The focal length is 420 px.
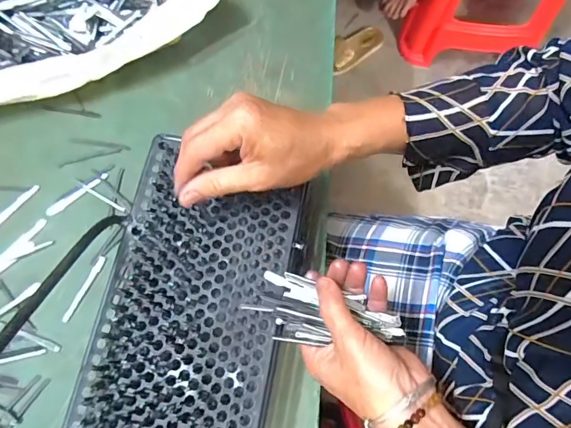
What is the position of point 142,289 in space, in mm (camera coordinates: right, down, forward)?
(-114, 61, 355)

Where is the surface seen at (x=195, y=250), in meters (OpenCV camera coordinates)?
(-0.075, 0.030, 0.365)

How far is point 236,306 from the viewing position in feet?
1.14

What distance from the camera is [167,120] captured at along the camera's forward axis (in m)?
0.49

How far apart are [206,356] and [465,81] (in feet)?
0.98

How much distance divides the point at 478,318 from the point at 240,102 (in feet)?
0.85

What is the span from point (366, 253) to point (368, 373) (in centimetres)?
21.2

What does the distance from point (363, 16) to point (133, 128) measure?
1.04m

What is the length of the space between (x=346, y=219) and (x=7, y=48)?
1.392 ft

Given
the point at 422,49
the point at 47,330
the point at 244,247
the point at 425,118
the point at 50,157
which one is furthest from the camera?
the point at 422,49

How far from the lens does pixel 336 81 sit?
3.968 ft

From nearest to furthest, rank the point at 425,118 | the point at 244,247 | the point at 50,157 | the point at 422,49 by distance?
the point at 425,118 → the point at 244,247 → the point at 50,157 → the point at 422,49

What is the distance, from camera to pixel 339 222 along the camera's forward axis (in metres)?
0.53

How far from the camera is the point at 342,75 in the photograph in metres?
1.20

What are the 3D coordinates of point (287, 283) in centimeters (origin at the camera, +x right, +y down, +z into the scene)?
(0.2, 5.6, 34.3)

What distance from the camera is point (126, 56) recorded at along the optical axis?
1.525 feet

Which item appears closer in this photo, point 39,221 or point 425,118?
point 425,118

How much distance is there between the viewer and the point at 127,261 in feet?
1.19

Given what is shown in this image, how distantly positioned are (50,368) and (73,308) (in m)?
0.06

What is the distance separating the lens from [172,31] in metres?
0.47

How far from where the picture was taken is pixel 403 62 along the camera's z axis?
47.61 inches

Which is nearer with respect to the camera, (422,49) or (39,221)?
(39,221)

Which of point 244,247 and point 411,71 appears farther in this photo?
point 411,71
